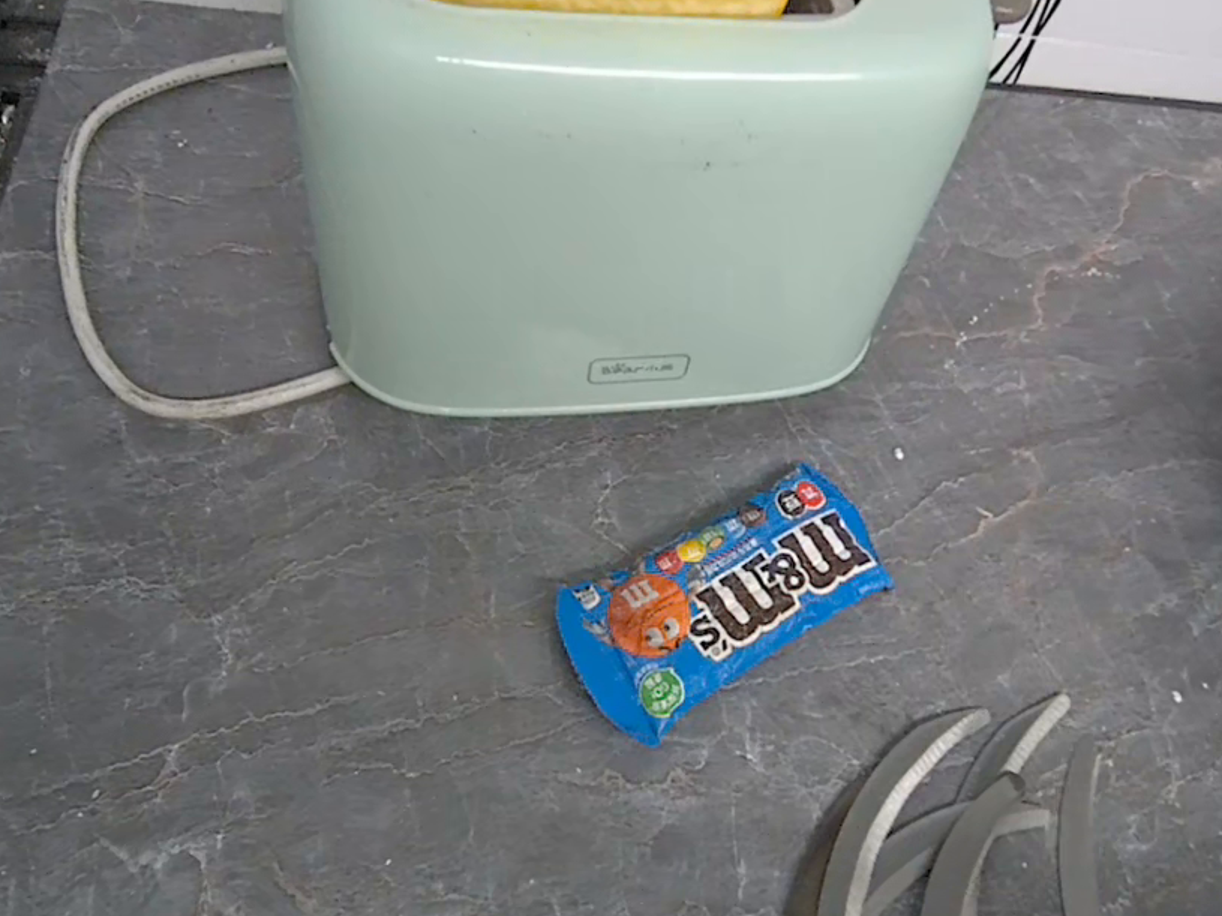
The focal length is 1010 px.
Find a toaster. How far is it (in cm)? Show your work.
Position in the image: (619, 209)
Endpoints: (295, 103), (959, 144)
Apparent size = sqrt((959 - 295)^2 + (144 - 103)^2) = 665 px
Real size ≈ 20.8 cm
Distance from the camera = focal length * real size / apparent size = 1010 * 20.8 / 665 = 31.6 cm
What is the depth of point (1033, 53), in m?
0.604
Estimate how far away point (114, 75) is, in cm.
46.0
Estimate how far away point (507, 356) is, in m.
0.361
